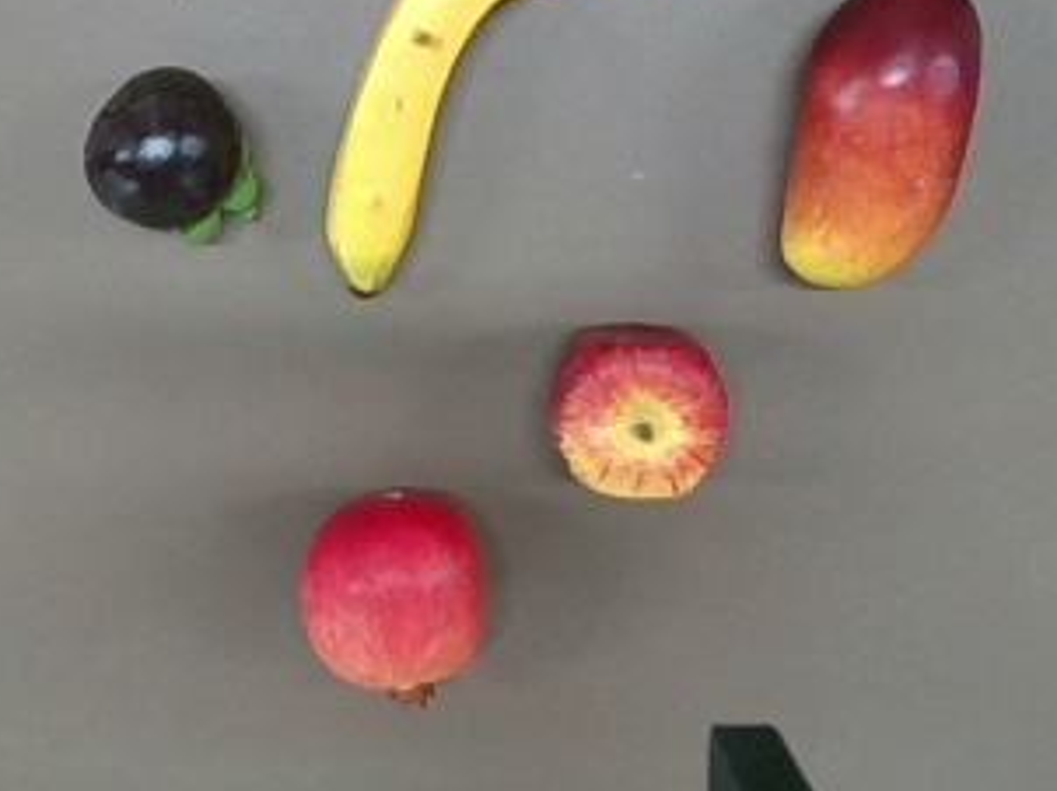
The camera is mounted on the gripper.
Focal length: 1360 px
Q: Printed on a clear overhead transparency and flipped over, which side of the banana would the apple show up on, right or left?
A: left
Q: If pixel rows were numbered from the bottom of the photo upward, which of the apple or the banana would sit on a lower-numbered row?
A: the apple
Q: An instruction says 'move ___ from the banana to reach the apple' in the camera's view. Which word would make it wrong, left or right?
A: left
